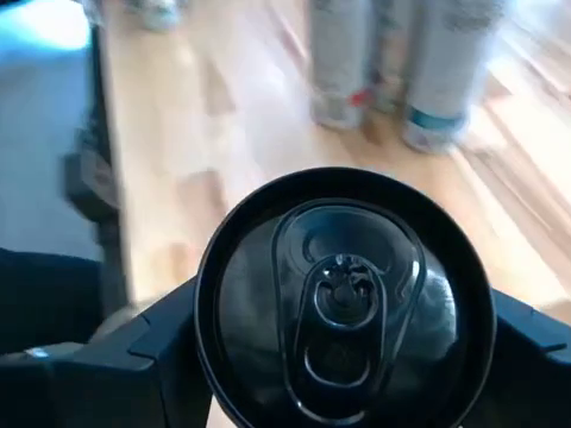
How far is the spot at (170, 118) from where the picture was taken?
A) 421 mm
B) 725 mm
A)
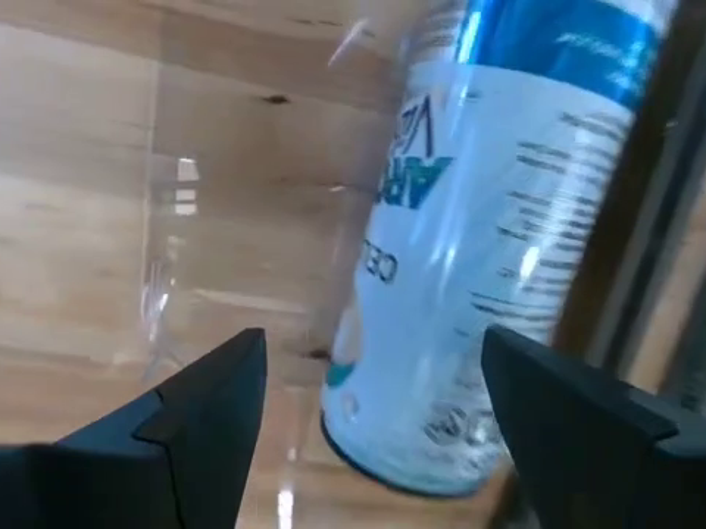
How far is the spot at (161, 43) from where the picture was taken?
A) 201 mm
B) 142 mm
B)
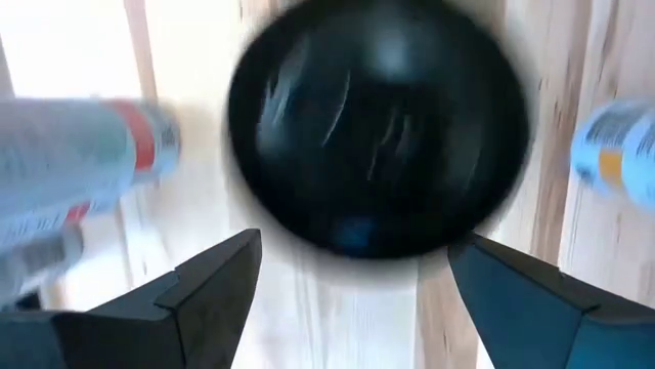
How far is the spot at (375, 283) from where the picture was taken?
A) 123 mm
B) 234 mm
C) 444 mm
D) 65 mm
B)
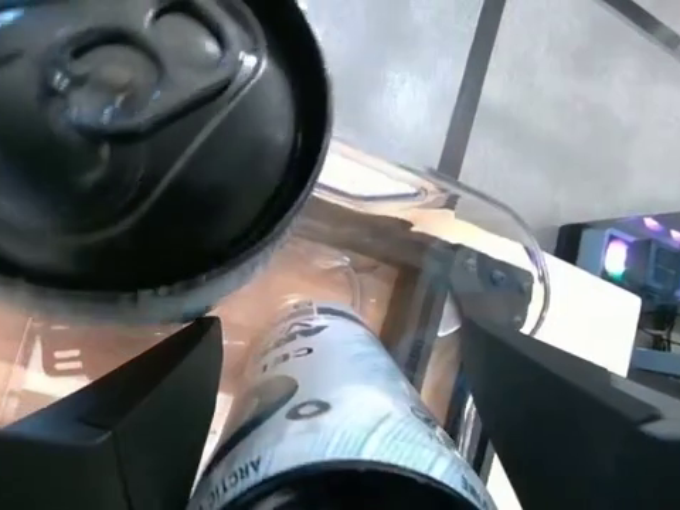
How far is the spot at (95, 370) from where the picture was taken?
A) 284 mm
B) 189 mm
B)
